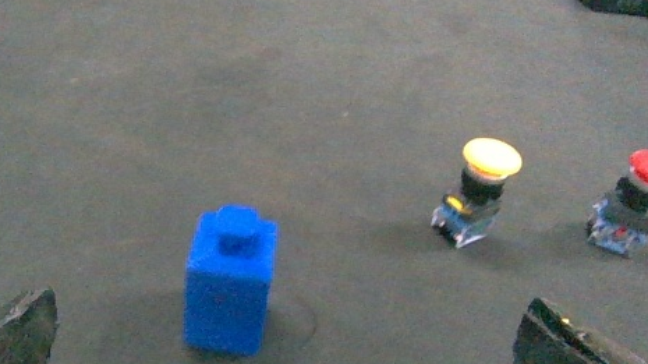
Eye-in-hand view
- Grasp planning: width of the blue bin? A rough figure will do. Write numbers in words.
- four centimetres
